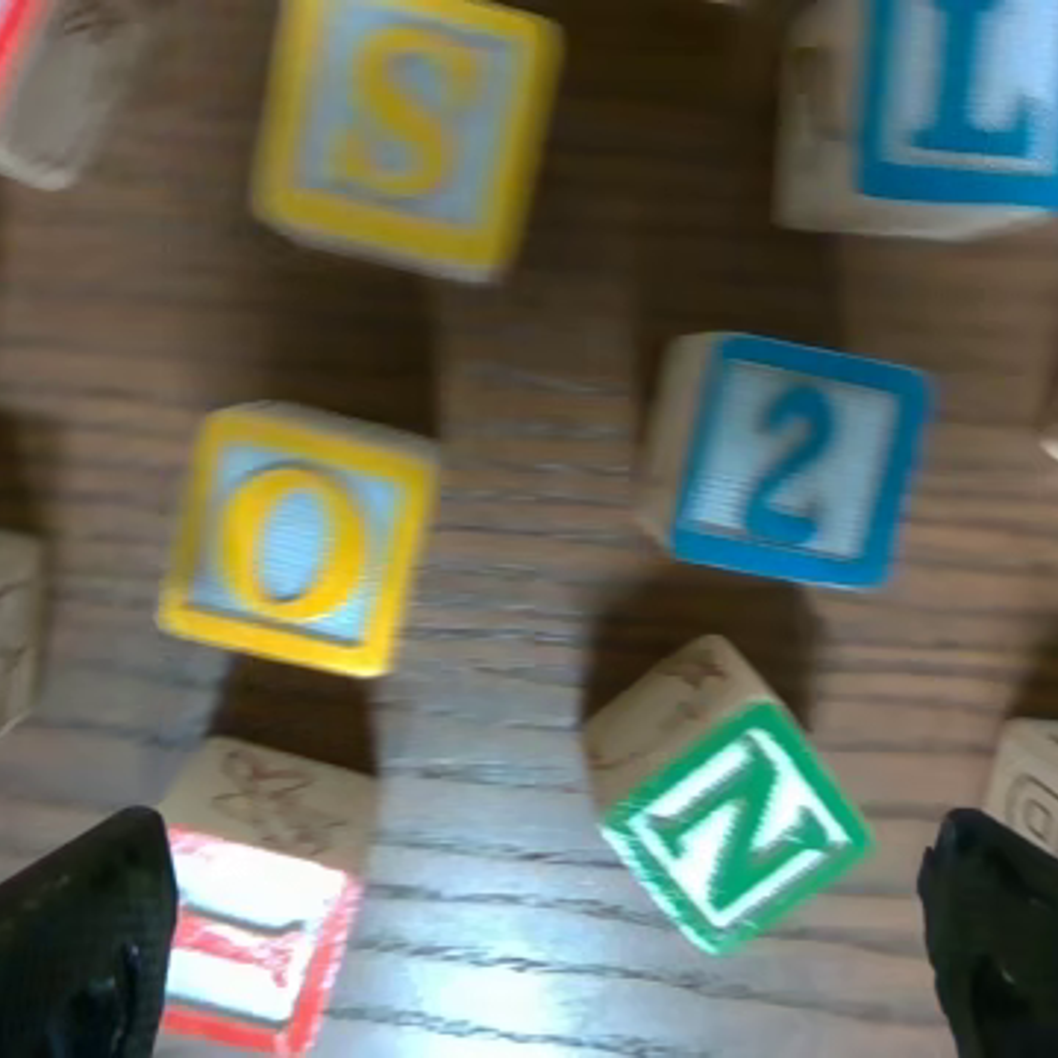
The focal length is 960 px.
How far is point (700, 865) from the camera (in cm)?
13.2
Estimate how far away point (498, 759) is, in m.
0.159
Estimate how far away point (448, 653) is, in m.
0.156
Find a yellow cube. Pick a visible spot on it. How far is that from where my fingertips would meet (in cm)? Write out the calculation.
Where the fingertips would meet: at (532, 867), depth ≈ 9.5 cm
Yellow cube: at (310, 498), depth ≈ 12.0 cm
Forward = object depth − fingertip depth = 12.0 − 9.5 = 2.5 cm
Right of the fingertips ≈ -2.8 cm
Down from the fingertips ≈ -3.8 cm
Distance = √(forward² + right² + down²) = √(2.5² + (-2.8)² + (-3.8)²) = 5.3 cm
